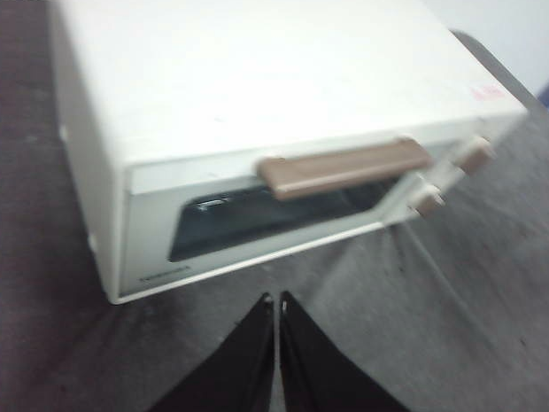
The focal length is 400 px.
The surface at (273, 403) lies at roughly 34.8 cm from the camera.
From the viewpoint of this photo, the surface at (394, 149) is 29.6 cm away.
In camera coordinates, the surface at (359, 253) has a depth of 48.1 cm.
From where the picture was taken, the surface at (368, 72) is about 32.2 cm away.
